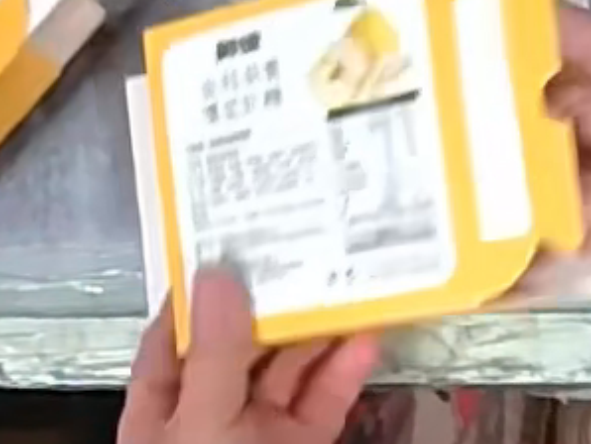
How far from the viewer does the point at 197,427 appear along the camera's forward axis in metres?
0.340

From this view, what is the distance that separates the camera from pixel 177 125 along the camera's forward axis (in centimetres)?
37.2

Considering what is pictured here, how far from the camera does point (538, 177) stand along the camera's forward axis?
0.309 metres

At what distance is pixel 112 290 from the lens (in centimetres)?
43.5

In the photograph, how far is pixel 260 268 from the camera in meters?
0.355

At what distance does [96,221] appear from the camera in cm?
43.9

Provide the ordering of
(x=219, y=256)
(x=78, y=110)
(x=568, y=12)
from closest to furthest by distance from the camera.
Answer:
(x=568, y=12)
(x=219, y=256)
(x=78, y=110)

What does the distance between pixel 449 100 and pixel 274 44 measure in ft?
0.207

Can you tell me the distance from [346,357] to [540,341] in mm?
71

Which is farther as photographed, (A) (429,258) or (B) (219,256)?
(B) (219,256)

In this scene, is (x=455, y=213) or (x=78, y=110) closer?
(x=455, y=213)

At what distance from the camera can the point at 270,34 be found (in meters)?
0.359

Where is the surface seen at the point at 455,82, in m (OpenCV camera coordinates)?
(0.046, -0.040, 0.324)

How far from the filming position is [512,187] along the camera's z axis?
313 mm

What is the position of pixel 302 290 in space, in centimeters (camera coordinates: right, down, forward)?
(0.2, 2.1, 34.8)

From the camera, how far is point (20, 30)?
403 millimetres

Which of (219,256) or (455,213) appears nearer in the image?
(455,213)

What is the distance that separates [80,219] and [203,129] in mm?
94

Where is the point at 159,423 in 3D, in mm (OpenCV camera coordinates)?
(-41, 61, 346)

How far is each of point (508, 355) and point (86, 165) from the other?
0.177 metres

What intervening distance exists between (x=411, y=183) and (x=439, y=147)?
13 millimetres

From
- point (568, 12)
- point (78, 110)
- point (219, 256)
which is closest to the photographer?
point (568, 12)

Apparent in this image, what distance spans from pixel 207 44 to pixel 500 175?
109mm
